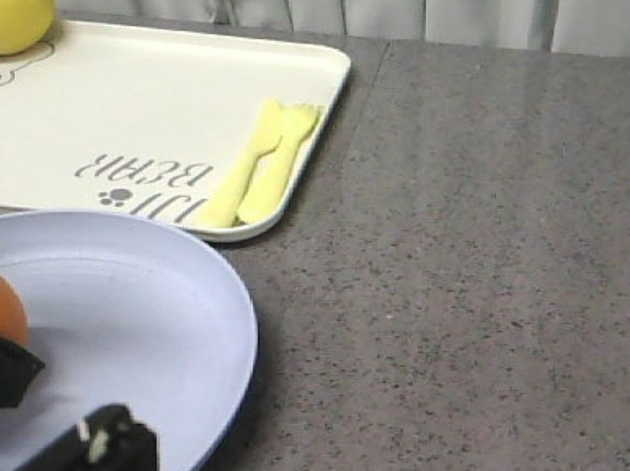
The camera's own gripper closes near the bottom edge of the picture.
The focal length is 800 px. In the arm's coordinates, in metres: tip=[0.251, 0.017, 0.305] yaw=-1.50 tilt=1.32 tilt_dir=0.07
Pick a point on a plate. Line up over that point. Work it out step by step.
Plate: pixel (144, 326)
Where the gripper would land: below the picture
Offset right in the picture: about -0.133 m
Offset up in the picture: about 0.231 m
Picture right, in the arm's axes = (cos(yaw), sin(yaw)) = (cos(-1.50), sin(-1.50)) = (0.071, -0.997)
Picture up, in the arm's axes = (-sin(yaw), cos(yaw)) = (0.997, 0.071)
Move = offset right * picture right + offset up * picture up = -0.133 * (0.071, -0.997) + 0.231 * (0.997, 0.071) = (0.221, 0.149) m
Goal = tip + move = (0.251, 0.017) + (0.221, 0.149) = (0.472, 0.166) m
Length of the move = sqrt(0.221^2 + 0.149^2) = 0.267 m
Lined up before moving (within 0.02 m)? 0.267 >= 0.02, so no
